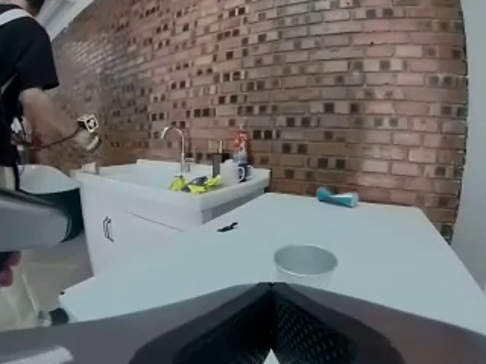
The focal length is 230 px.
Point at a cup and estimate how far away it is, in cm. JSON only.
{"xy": [301, 264], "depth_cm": 26.4}
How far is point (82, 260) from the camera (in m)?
1.52
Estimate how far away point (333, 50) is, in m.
0.90
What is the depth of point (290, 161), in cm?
104.5
